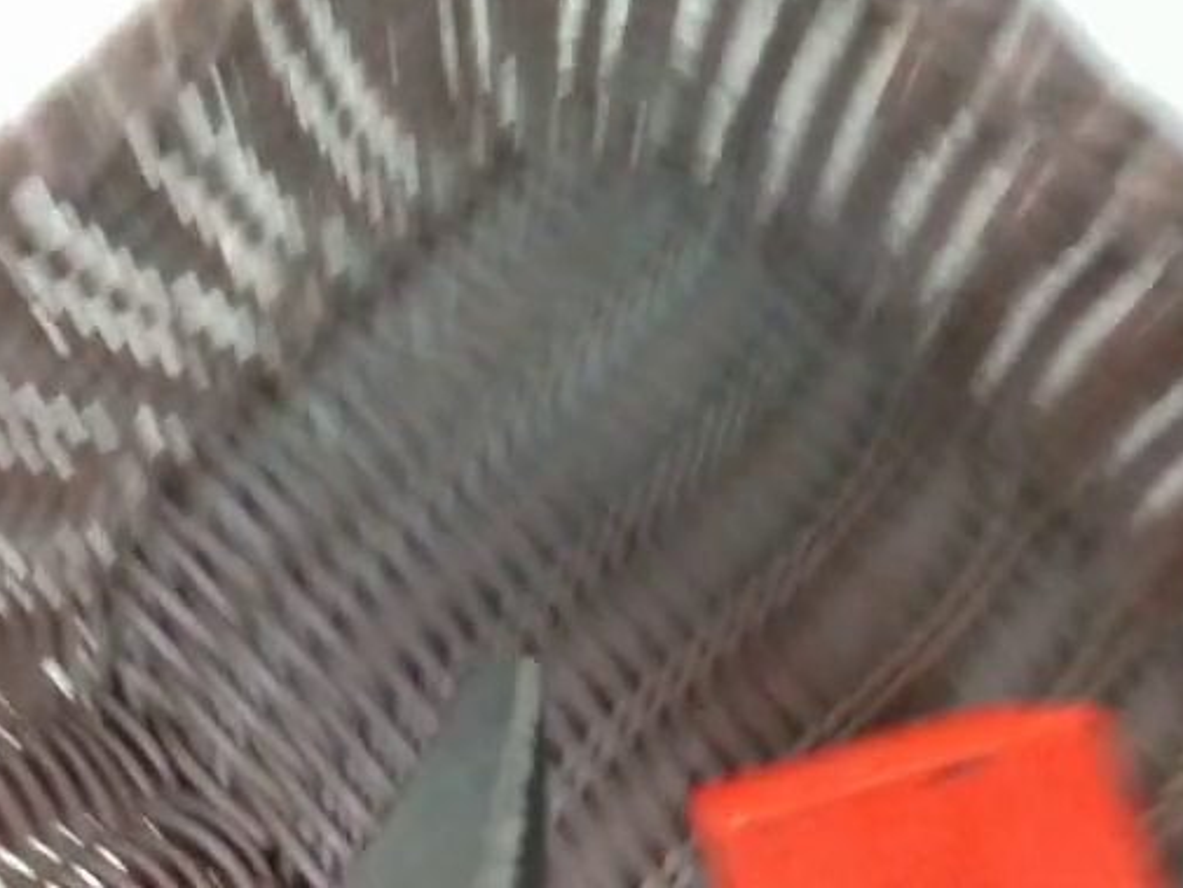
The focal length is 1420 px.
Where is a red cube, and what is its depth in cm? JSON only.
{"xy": [921, 814], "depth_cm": 17.4}
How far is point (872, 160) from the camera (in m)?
0.220
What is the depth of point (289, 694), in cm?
22.7
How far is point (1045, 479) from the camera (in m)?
0.229
